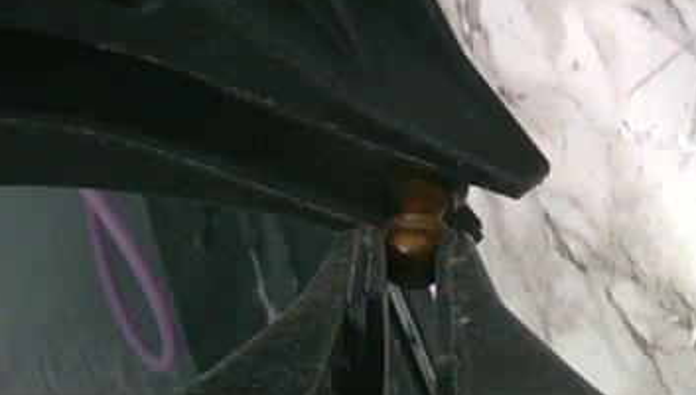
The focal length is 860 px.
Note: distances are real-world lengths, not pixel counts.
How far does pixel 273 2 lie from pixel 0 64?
44mm

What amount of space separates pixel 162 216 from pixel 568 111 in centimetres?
25.0

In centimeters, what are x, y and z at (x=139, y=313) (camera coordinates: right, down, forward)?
(-11.6, 6.4, 50.8)

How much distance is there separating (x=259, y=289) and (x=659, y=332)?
0.683 ft

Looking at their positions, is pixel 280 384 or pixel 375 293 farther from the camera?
pixel 375 293

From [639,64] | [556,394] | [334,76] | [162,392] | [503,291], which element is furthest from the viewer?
[162,392]

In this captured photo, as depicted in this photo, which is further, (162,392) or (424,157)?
(162,392)

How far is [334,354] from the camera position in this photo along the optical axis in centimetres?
9.2

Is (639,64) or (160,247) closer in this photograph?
(639,64)

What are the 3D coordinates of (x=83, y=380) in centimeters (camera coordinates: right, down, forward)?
(-15.4, 10.7, 53.4)

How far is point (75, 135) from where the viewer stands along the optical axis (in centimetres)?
14.3

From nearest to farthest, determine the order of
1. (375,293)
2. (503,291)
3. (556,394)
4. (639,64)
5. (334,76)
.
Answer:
(556,394)
(375,293)
(334,76)
(639,64)
(503,291)

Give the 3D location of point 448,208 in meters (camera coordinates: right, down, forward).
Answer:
(0.019, 0.002, 0.160)

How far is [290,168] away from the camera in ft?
0.514

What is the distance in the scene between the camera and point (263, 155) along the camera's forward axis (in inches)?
6.10

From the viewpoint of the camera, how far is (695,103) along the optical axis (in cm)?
32.1

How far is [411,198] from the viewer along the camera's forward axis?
158 mm

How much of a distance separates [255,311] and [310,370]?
37.0 centimetres

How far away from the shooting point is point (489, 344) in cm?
9.1

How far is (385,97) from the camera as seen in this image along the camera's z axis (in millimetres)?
147

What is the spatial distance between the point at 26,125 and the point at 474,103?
0.076 metres

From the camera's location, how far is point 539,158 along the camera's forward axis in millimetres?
159
